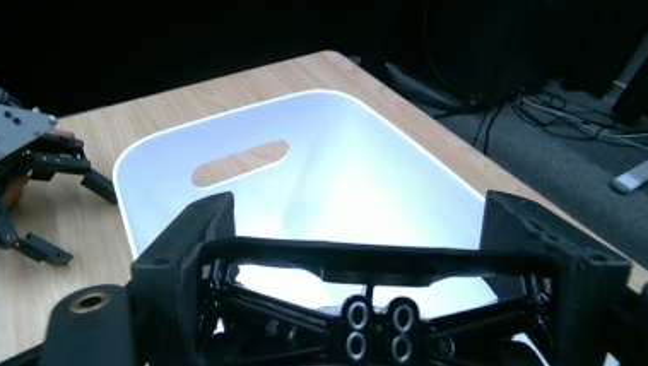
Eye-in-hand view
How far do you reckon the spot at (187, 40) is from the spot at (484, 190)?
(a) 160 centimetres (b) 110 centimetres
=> b
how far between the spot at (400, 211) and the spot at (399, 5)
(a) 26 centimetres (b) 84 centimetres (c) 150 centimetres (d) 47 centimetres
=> c
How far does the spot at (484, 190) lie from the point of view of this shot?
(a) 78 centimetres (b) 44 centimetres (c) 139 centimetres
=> b
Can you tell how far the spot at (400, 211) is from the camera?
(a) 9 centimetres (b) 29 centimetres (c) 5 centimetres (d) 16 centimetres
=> b
